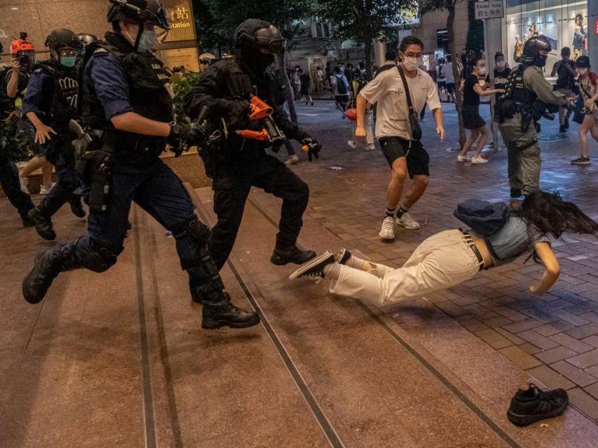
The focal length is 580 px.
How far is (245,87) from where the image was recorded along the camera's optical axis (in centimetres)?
393

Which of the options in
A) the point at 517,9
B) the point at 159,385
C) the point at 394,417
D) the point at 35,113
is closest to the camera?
the point at 394,417

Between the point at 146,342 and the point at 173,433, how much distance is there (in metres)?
1.06

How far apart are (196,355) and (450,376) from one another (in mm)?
1494

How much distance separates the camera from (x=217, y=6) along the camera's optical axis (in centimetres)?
1986

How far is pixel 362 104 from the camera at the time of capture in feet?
18.4

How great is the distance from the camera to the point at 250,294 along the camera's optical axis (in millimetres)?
4414

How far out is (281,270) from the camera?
4902mm

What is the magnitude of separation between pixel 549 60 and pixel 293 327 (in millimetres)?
22453

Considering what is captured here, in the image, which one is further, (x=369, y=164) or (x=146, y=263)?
(x=369, y=164)

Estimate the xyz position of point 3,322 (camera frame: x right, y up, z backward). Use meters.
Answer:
(-2.07, -0.69, -4.27)

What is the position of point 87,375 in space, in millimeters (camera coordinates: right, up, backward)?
(-1196, -862, -3425)

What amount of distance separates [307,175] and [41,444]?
7.11 meters

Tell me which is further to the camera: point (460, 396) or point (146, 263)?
point (146, 263)

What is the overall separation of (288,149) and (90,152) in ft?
24.4

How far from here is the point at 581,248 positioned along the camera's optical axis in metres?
4.83

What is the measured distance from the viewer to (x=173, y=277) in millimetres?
4915

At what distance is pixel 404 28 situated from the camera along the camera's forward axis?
1651cm

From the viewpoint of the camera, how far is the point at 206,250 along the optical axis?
376cm

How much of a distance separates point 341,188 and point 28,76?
13.5ft

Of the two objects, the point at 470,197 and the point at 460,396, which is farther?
the point at 470,197

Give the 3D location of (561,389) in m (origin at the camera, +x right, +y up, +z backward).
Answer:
(1.27, -0.80, -2.75)

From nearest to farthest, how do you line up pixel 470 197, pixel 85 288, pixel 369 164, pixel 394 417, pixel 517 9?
pixel 394 417 → pixel 85 288 → pixel 470 197 → pixel 369 164 → pixel 517 9
